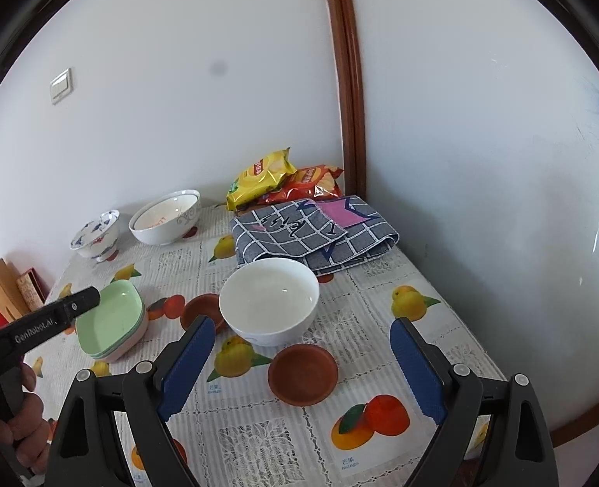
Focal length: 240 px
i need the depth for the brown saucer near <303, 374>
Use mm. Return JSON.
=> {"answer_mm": 226}
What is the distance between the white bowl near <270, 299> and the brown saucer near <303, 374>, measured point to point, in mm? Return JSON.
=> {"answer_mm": 115}
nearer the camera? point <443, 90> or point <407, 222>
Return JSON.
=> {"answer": "point <443, 90>"}
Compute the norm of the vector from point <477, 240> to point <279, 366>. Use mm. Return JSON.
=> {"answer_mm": 384}
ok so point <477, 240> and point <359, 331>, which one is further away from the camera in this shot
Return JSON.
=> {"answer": "point <477, 240>"}
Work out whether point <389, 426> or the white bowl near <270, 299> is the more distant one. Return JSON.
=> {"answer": "white bowl near <270, 299>"}
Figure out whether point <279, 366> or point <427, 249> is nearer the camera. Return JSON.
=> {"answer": "point <279, 366>"}
